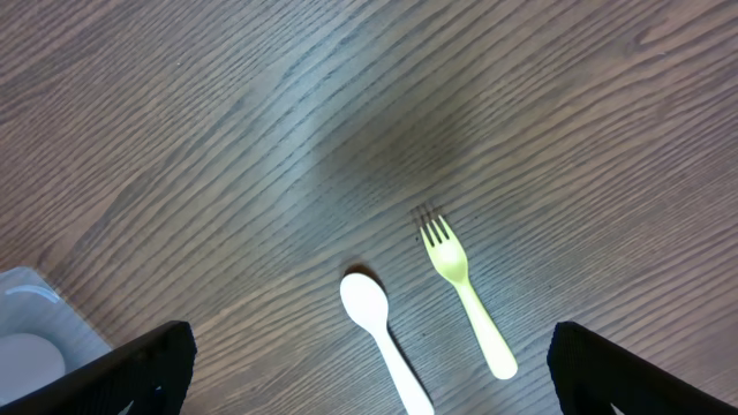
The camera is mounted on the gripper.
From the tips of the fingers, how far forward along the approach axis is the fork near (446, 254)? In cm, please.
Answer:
16.9 centimetres.
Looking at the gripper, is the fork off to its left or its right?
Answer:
Right.
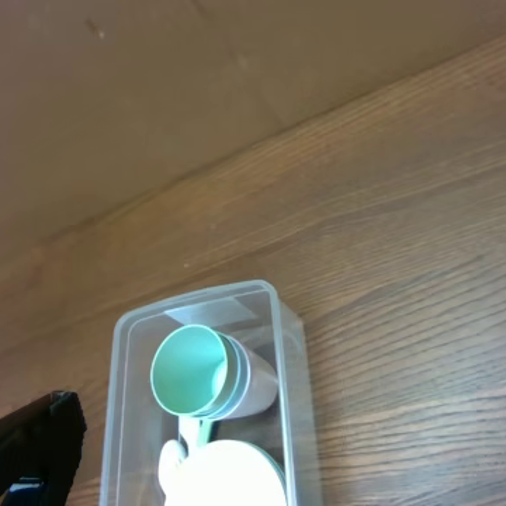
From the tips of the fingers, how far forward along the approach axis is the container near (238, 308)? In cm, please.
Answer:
32.9 centimetres.
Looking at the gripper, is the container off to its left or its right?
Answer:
Left.
